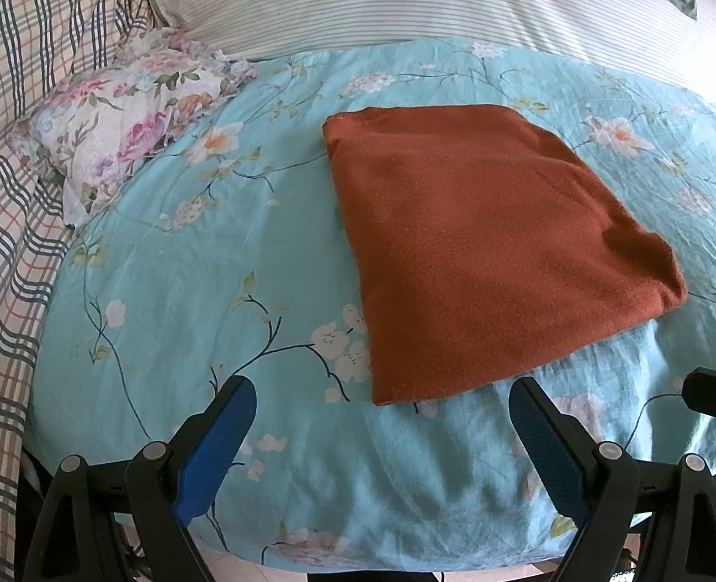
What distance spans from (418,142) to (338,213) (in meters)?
0.102

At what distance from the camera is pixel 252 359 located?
0.724 ft

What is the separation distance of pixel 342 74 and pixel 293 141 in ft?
0.607

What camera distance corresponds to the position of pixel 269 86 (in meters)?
0.482

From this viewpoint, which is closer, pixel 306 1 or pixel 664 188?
pixel 664 188

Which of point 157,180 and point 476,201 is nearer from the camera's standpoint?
point 476,201

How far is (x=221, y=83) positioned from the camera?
0.506 metres

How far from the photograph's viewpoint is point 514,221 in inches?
8.44

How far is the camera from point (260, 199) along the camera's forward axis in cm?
32.7

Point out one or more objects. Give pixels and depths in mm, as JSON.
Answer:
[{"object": "rust-orange cloth", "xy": [488, 250], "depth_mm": 199}, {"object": "turquoise floral sheet", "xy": [195, 267], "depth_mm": 283}, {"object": "floral pillow", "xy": [123, 117], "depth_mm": 383}]

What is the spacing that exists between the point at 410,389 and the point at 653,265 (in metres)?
0.201

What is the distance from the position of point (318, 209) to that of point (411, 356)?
0.180 metres

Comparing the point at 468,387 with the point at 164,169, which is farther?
the point at 164,169

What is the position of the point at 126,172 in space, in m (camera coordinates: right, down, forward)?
(-0.355, -0.175, 0.409)

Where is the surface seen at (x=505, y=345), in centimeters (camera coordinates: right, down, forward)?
(7.8, 2.9, 16.7)

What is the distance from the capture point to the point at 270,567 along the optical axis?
0.628ft

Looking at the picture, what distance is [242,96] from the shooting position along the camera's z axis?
18.82 inches

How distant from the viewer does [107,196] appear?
1.266ft
